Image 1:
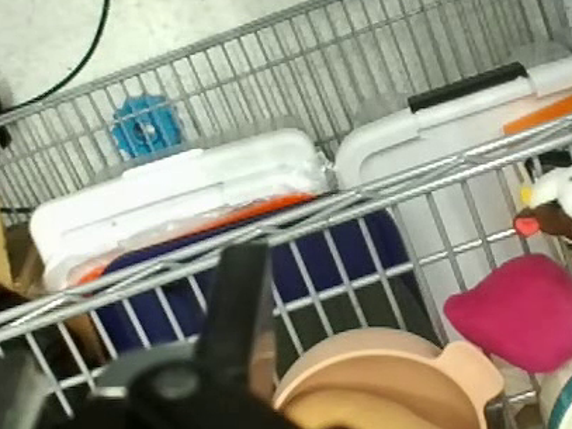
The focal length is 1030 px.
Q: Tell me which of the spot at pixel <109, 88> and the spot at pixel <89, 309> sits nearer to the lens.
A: The spot at pixel <89, 309>
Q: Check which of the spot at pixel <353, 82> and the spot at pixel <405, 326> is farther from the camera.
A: The spot at pixel <353, 82>
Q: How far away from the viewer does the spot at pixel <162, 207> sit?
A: 39.6 inches
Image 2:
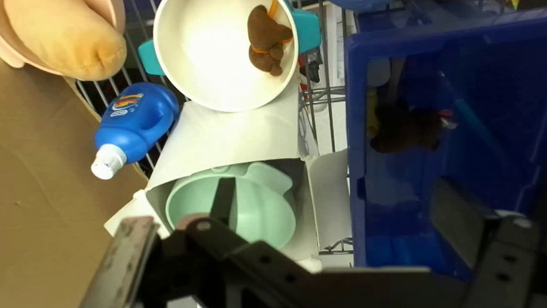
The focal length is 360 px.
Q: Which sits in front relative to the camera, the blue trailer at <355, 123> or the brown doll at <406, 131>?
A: The blue trailer
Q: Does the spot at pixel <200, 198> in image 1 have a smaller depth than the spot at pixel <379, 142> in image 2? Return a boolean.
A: False
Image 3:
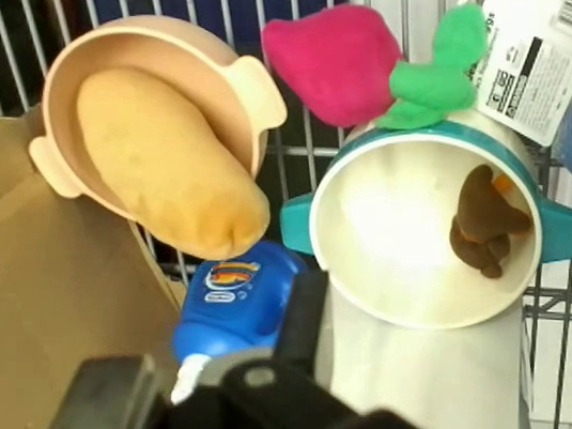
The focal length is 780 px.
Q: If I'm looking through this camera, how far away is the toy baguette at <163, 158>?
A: 16.3 inches
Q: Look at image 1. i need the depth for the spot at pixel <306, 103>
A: 49.6 inches
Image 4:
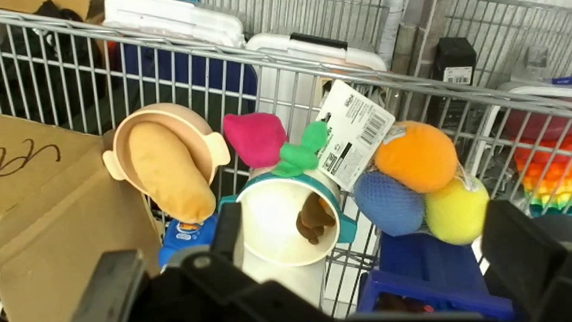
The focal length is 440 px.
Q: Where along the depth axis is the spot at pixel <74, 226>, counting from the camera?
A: 18.9 inches
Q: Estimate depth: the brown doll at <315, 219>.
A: 20.9 inches
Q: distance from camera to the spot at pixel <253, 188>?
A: 20.5 inches
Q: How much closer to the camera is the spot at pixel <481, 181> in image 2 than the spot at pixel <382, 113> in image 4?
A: 4.4 inches
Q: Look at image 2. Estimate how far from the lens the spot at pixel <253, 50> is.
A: 13.6 inches
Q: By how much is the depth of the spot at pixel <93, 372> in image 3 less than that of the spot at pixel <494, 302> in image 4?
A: 11.8 inches
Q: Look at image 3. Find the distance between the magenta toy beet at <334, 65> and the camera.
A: 15.7 inches
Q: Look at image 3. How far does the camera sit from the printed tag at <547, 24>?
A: 14.4 inches
